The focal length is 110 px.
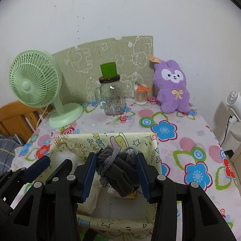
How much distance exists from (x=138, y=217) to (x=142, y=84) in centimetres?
48.8

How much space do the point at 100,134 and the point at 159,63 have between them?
377 millimetres

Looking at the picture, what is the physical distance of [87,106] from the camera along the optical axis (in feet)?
1.676

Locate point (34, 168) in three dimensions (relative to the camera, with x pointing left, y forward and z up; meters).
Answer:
(0.111, 0.106, -0.061)

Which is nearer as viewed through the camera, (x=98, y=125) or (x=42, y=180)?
(x=42, y=180)

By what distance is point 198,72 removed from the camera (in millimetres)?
427

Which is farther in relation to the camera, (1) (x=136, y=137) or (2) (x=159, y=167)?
(1) (x=136, y=137)

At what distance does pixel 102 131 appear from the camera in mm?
362

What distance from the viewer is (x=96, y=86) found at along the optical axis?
1.666 ft

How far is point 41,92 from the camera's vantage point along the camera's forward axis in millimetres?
286

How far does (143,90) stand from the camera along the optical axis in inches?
16.90

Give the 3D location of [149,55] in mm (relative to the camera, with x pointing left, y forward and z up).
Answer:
(-121, 416, 272)

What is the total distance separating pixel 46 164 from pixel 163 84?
41.4cm

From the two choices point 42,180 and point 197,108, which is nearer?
point 42,180

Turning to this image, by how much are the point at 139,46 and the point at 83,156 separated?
44.7 centimetres

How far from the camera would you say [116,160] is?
4.68 inches

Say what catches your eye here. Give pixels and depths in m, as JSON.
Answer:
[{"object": "yellow cartoon-print fabric basket", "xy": [83, 141], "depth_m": 0.210}, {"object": "grey velvet drawstring pouch", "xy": [122, 170], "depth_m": 0.114}, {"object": "purple plush rabbit", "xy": [172, 88], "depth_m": 0.367}]

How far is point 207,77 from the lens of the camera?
0.434m
